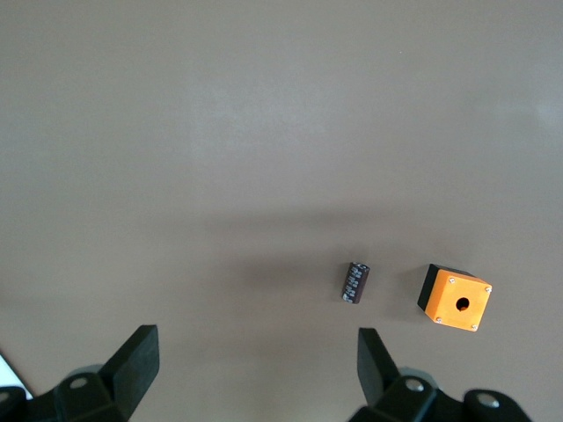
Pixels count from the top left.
Could you tell me how far apart the point at (309, 34) and the point at (338, 33) really are? No need to be exact. Tell me briefly.
Answer:
Best guess: 4 cm.
From where this photo was taken, how far away is the point at (113, 218)? No need to be exact. Tell me briefly.
Answer:
That's 55 cm.
Give me the range from the camera to the point at (334, 225). No need to be exact. Tell me briefly.
Answer:
That's 55 cm.
quick q: the point at (338, 33) under 70 cm from the cam?
Answer:
yes
